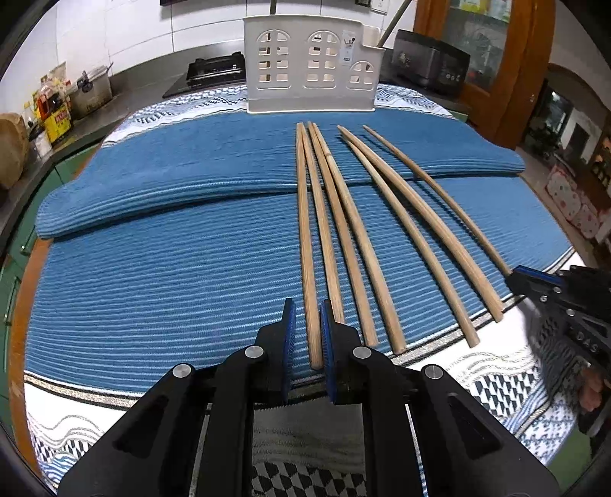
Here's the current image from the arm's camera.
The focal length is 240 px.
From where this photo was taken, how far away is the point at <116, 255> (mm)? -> About 140 millimetres
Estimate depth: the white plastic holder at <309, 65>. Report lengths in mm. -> About 234 millimetres
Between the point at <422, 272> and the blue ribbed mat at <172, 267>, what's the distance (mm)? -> About 170 millimetres
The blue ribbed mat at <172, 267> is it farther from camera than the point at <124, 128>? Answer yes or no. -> No
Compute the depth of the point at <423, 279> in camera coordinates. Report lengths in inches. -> About 5.7 inches
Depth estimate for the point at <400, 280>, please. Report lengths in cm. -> About 14.3 centimetres
